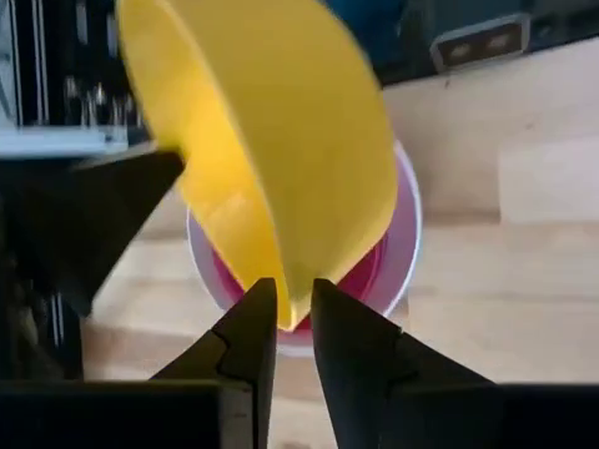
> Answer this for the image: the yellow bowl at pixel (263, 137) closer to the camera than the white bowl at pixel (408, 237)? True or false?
true
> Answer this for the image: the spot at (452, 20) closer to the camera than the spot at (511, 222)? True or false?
true
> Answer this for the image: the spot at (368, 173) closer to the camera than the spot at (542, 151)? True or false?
true
